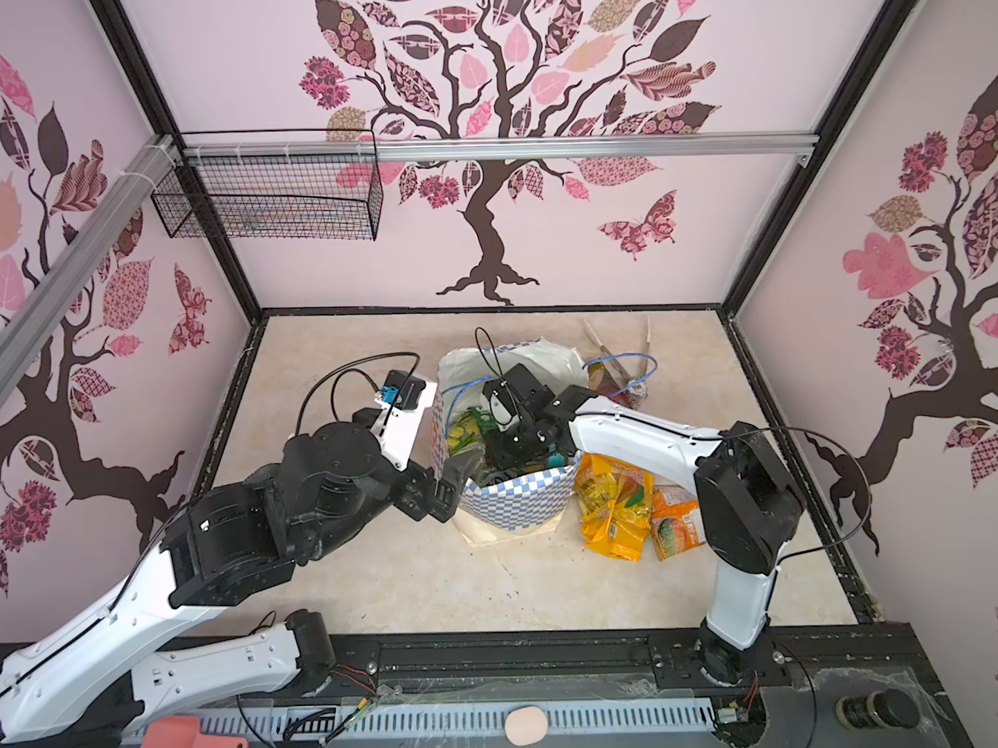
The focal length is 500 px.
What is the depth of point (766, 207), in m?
1.081
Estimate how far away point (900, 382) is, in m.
0.783
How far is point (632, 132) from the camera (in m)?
0.948
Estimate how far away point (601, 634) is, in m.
0.799
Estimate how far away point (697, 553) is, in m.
0.858
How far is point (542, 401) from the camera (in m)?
0.726
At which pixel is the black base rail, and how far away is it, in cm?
(783, 706), 72.6 cm
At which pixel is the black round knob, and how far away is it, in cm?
(892, 706), 63.7 cm
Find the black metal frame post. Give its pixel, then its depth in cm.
(123, 29), 76.8 cm
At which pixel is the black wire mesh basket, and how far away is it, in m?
(282, 180), 0.957 m
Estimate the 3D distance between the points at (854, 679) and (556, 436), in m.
0.594
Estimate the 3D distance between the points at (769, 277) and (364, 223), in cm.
90.8
